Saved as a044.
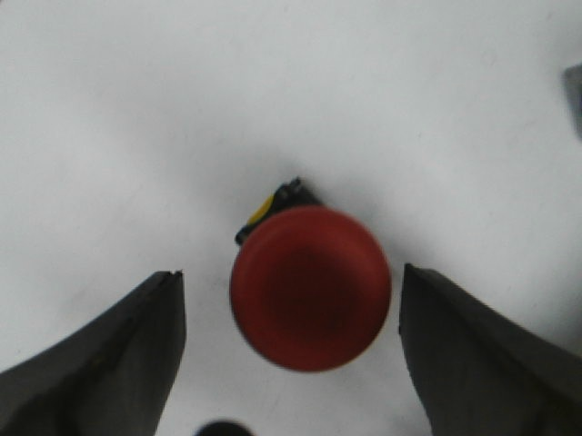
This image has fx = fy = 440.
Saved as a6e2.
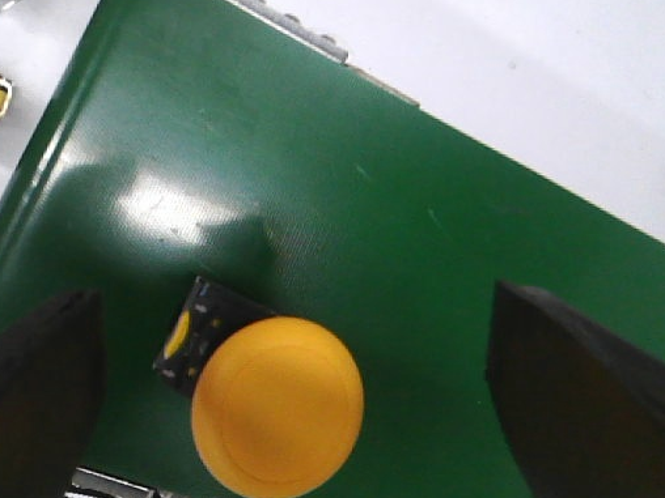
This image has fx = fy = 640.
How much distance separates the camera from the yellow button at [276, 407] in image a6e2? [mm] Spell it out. One hundred forty-six millimetres.
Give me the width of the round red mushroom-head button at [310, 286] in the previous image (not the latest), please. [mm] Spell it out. Thirty-eight millimetres.
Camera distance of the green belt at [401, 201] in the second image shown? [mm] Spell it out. Two hundred twenty-six millimetres.
